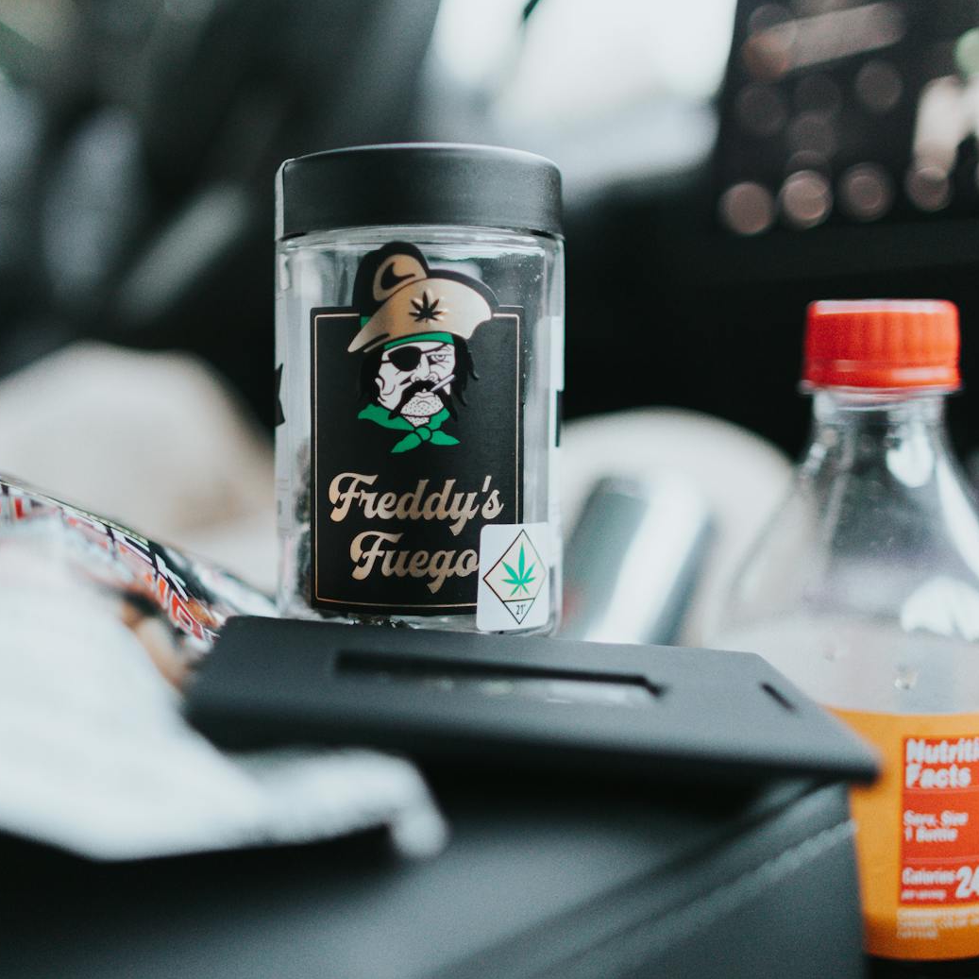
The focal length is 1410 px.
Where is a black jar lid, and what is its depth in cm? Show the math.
Location: (419, 190)
Opposite edges: (278, 190), (560, 190)
Size in pixels = 560 − 278 = 282 px
Real size ≈ 5.8 cm
Distance = focal length × real size ÷ size in pixels = 1410 × 5.8 ÷ 282 = 29.0 cm
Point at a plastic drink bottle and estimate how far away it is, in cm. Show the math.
Location: (912, 637)
Opposite edges: (847, 305), (967, 957)
Size in pixels = √((967 − 847)² + (957 − 305)²) = 663 px
Real size ≈ 16.0 cm
Distance = focal length × real size ÷ size in pixels = 1410 × 16.0 ÷ 663 = 34.0 cm
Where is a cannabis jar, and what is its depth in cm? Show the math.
Location: (419, 387)
Opposite edges: (415, 144), (423, 626)
Size in pixels = √((423 − 415)² + (626 − 144)²) = 482 px
Real size ≈ 10.1 cm
Distance = focal length × real size ÷ size in pixels = 1410 × 10.1 ÷ 482 = 29.5 cm
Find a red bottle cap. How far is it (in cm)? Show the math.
Location: (881, 344)
Opposite edges: (807, 344), (955, 346)
Size in pixels = √((955 − 807)² + (346 − 344)²) = 148 px
Real size ≈ 3.2 cm
Distance = focal length × real size ÷ size in pixels = 1410 × 3.2 ÷ 148 = 30.5 cm
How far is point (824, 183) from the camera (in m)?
0.493
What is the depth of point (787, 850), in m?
0.210
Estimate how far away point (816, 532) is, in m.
0.361
